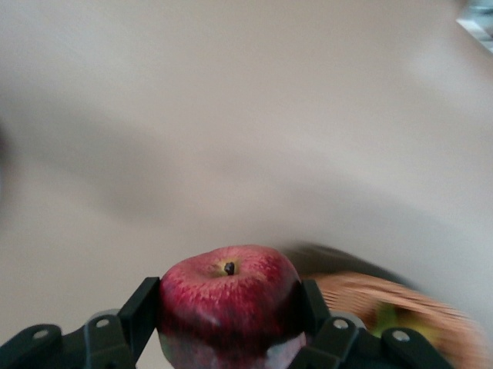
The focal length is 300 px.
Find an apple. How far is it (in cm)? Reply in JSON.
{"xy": [229, 307], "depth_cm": 12.3}
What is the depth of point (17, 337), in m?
0.101
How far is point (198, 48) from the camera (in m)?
0.298
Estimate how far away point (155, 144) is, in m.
0.315
